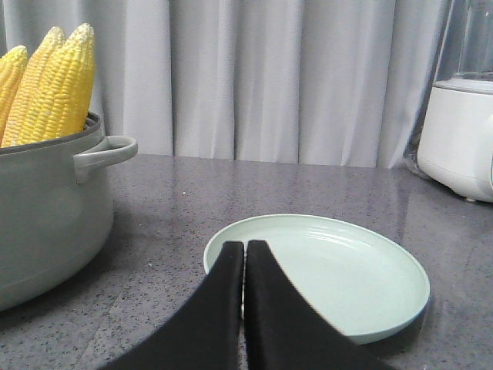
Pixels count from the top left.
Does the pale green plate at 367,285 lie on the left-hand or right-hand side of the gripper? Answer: right
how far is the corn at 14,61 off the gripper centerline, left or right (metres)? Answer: 0.252 metres left
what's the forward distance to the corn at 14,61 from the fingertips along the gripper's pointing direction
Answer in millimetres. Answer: 330 millimetres
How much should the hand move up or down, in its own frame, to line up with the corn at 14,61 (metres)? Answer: 0.037 metres up
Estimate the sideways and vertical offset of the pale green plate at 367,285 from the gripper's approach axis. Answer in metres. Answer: 0.108 metres right, 0.150 metres down
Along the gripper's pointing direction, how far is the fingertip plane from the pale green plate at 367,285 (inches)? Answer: 7.4 inches
